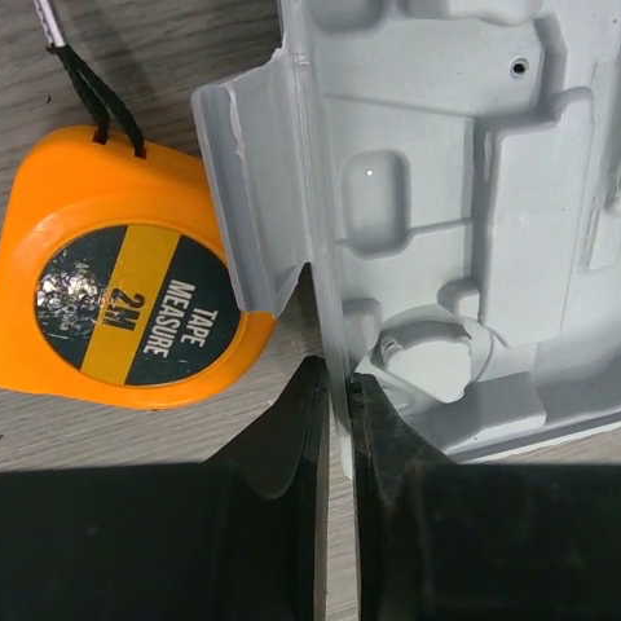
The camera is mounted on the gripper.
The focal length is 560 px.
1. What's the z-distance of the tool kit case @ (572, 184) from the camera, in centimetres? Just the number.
12.4
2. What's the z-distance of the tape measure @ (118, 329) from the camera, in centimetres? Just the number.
11.7
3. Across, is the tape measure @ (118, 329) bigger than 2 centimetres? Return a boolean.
True
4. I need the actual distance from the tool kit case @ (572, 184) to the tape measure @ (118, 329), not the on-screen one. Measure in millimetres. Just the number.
104
